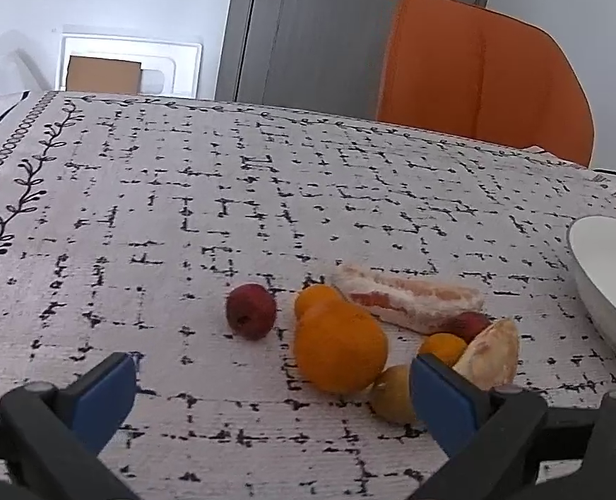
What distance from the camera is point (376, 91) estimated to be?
5.824 ft

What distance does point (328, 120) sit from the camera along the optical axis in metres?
0.529

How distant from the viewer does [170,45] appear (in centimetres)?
154.4

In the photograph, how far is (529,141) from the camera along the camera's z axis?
0.896 metres

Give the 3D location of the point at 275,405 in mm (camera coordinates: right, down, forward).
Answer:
(-13, 64, 210)

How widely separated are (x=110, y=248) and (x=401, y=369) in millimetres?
160

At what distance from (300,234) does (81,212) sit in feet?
0.439

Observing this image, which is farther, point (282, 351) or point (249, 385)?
point (282, 351)

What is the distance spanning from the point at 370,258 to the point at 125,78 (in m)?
1.470

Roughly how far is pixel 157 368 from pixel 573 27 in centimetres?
148.2

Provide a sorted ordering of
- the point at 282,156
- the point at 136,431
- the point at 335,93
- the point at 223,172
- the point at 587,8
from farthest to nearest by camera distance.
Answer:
the point at 335,93
the point at 587,8
the point at 282,156
the point at 223,172
the point at 136,431

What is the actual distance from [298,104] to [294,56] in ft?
0.560

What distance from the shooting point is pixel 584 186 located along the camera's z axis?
0.541 meters

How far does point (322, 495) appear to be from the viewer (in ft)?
0.582

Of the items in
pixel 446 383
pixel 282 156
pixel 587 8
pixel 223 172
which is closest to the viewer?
pixel 446 383

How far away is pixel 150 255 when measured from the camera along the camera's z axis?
0.874 feet

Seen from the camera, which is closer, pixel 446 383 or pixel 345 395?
pixel 446 383

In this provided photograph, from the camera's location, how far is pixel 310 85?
1.717 metres

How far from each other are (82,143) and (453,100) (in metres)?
0.629

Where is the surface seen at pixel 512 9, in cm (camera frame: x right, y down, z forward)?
(69.1, -79.0, 152.3)

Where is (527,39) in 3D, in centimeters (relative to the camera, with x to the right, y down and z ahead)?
(41.2, -38.6, 85.9)

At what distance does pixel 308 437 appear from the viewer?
200 mm

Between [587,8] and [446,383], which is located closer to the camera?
[446,383]
